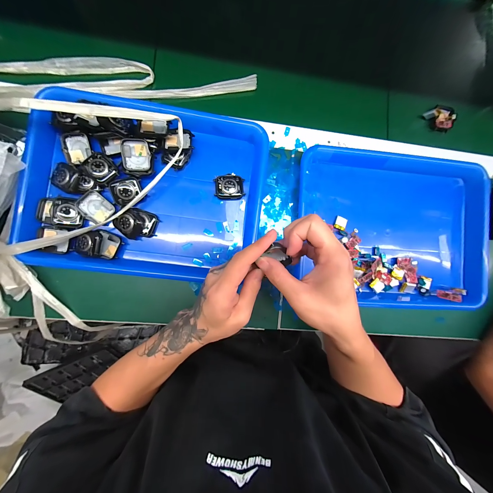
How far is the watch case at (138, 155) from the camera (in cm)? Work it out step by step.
Endpoints: (136, 139), (136, 176)
Real size ≈ 5.3 cm
Size in pixels = 176 − 139 = 37 px
Focal length ≈ 210 px
Distance = focal length × real size / size in pixels = 210 × 5.3 / 37 = 30.1 cm
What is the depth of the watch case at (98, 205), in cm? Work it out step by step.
Endpoints: (82, 195), (106, 219)
Real size ≈ 5.0 cm
Size in pixels = √((106 − 82)² + (219 − 195)²) = 34 px
Distance = focal length × real size / size in pixels = 210 × 5.0 / 34 = 30.9 cm
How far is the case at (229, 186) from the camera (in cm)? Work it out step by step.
Endpoints: (215, 186), (243, 186)
Real size ≈ 4.5 cm
Size in pixels = 243 − 215 = 28 px
Distance = focal length × real size / size in pixels = 210 × 4.5 / 28 = 33.8 cm
